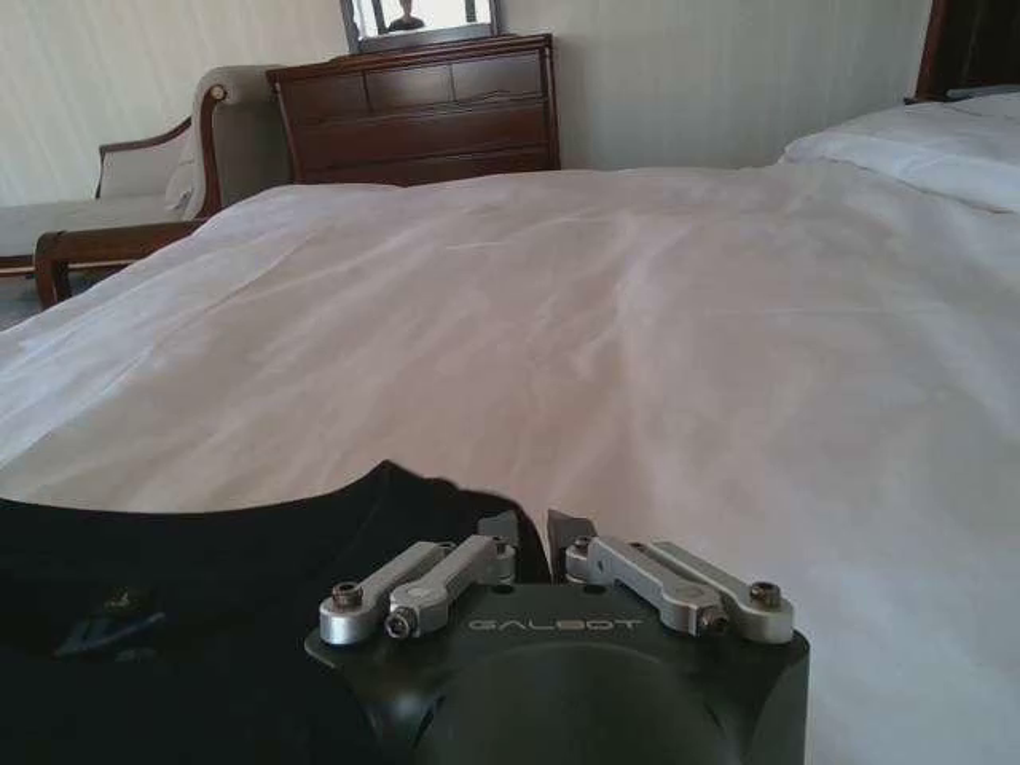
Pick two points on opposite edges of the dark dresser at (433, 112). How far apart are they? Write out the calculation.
Actual span ≈ 110.3 cm
Opposite edges: (286, 128), (553, 100)
Span in pixels = √((553 - 286)² + (128 - 100)²) = 268 px
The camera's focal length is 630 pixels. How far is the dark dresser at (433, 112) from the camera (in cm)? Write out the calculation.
Distance = focal length × actual span / span in pixels = 630 × 110.3 / 268 = 259.3 cm
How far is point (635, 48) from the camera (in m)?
2.728
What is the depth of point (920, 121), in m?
0.920
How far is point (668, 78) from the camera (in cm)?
277.0
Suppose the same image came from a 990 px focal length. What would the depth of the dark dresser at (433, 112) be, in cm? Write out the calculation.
Distance = focal length × actual span / span in pixels = 990 × 110.3 / 268 = 407.5 cm
